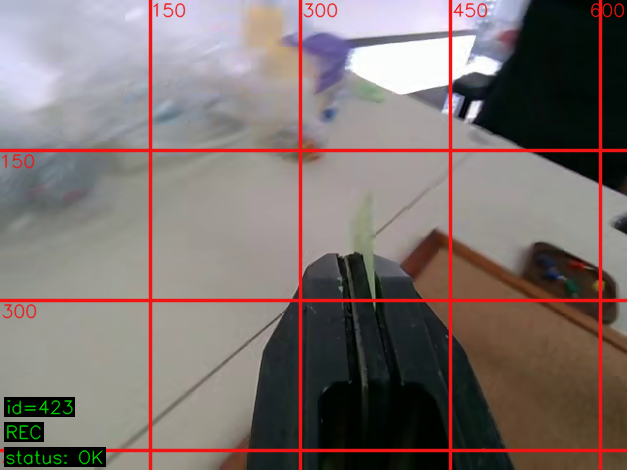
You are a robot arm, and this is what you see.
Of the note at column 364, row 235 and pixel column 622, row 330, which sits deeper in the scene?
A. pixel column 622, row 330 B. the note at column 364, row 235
A
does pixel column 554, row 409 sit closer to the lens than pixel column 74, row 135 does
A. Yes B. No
A
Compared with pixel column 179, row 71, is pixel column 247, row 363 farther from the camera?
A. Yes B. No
B
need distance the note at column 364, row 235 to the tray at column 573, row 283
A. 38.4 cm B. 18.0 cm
A
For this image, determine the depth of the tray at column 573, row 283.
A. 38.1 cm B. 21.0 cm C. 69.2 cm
A
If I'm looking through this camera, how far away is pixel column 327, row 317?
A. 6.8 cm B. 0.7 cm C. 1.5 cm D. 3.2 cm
A
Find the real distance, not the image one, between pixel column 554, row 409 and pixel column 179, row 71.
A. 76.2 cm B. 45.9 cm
B
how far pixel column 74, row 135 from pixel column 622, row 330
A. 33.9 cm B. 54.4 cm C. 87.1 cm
B
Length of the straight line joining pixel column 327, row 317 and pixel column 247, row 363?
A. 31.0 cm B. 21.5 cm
B
